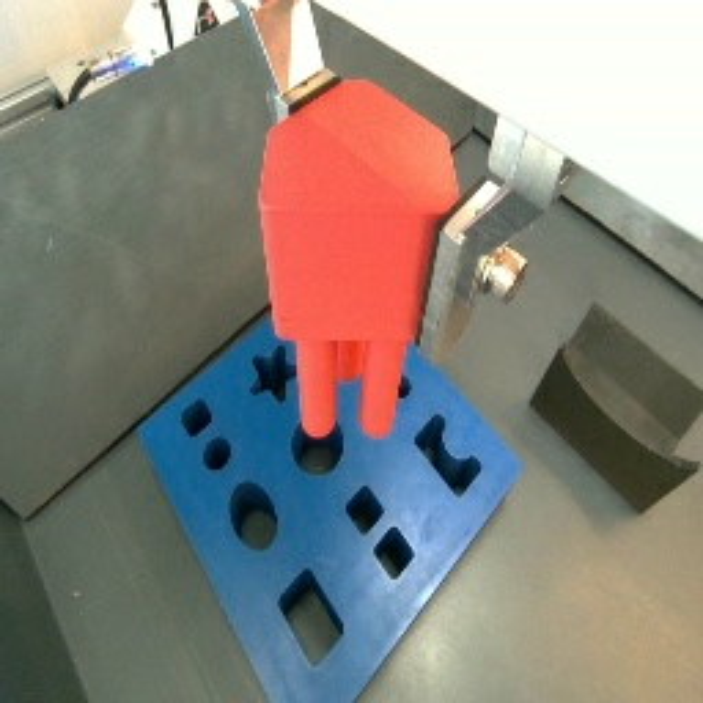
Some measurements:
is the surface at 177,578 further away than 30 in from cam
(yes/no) No.
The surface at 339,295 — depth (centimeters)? About 13.1 cm.
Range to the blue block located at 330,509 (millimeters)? About 331 mm.
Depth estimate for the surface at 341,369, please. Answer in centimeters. About 19.8 cm.
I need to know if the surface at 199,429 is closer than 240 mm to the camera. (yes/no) No.
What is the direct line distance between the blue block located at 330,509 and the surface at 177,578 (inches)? About 5.5 in.
